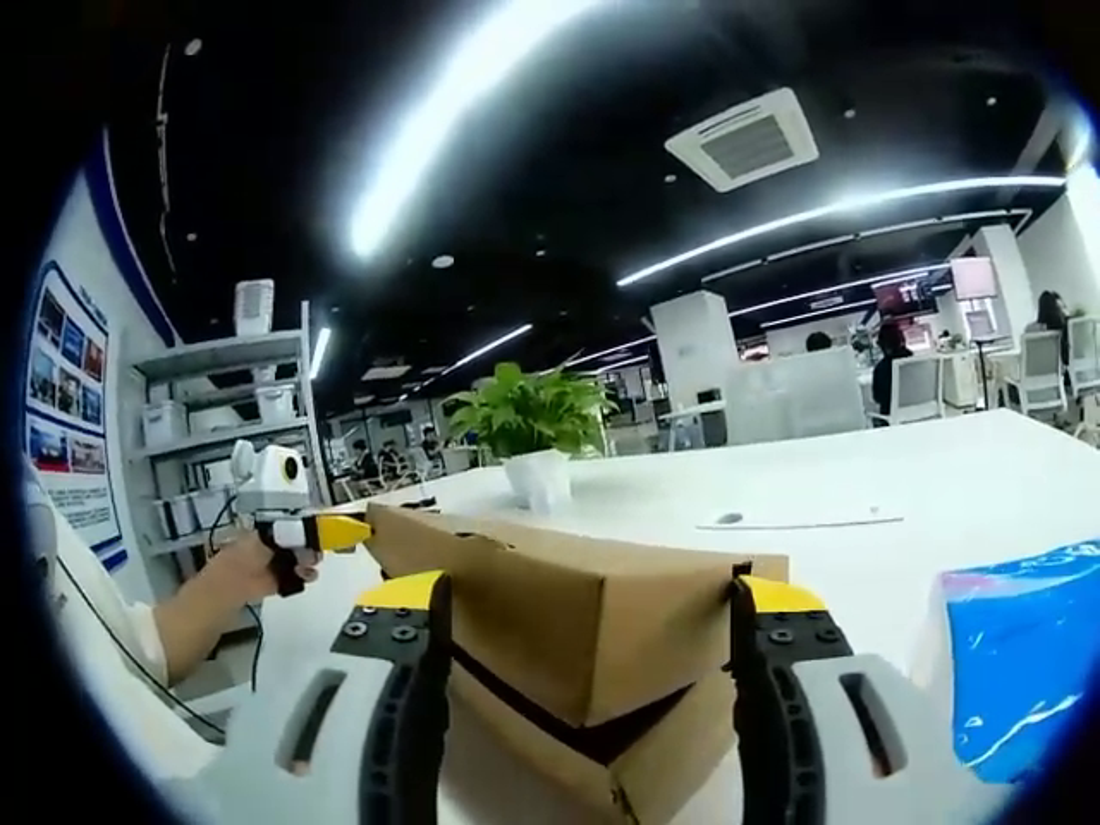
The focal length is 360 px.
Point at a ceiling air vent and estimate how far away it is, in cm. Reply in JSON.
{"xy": [758, 138], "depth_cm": 162.5}
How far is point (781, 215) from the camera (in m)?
2.891
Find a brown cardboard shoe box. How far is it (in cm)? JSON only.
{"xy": [593, 640], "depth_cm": 7.5}
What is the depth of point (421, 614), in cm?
7.8
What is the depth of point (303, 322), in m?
1.682
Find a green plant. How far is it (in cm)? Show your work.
Pixel: (525, 413)
Edge pixels: (531, 373), (531, 451)
Apparent span = 451 − 373 = 78 px
True span ≈ 16.8 cm
Depth = focal length × true span / apparent span = 360 × 16.8 / 78 = 77.5 cm
